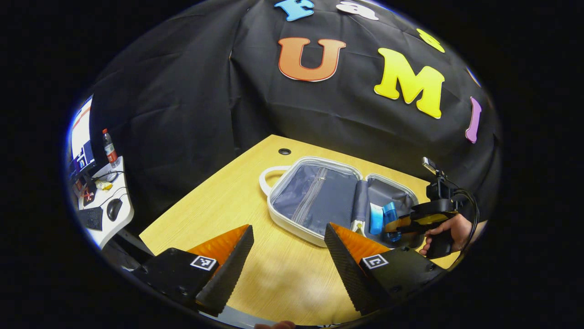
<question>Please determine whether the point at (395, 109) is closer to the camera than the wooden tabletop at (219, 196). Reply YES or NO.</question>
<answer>NO.</answer>
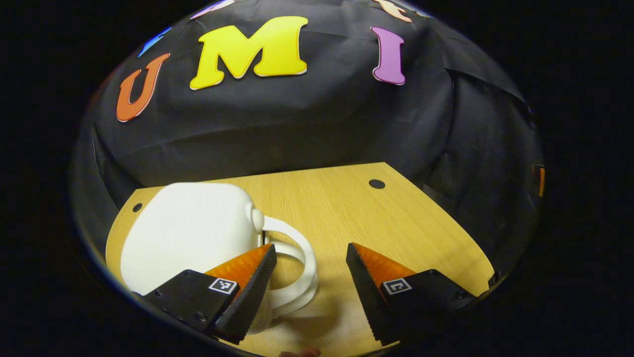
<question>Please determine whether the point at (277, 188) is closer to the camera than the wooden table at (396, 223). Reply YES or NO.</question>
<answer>NO.</answer>
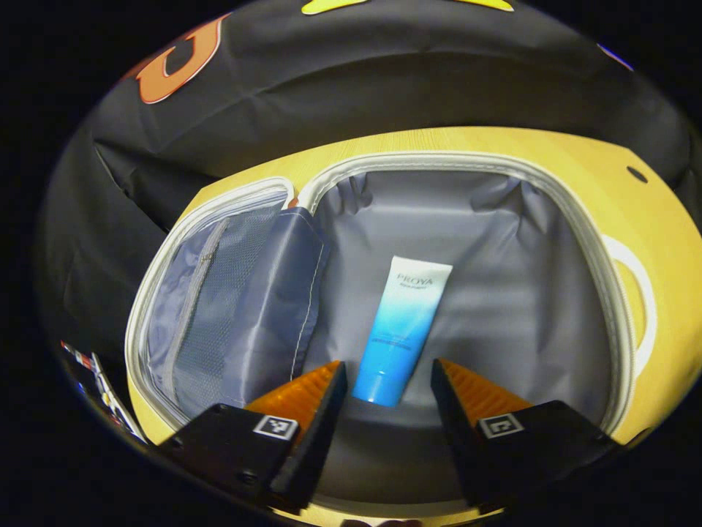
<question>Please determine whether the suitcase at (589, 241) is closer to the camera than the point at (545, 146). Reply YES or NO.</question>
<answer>YES.</answer>
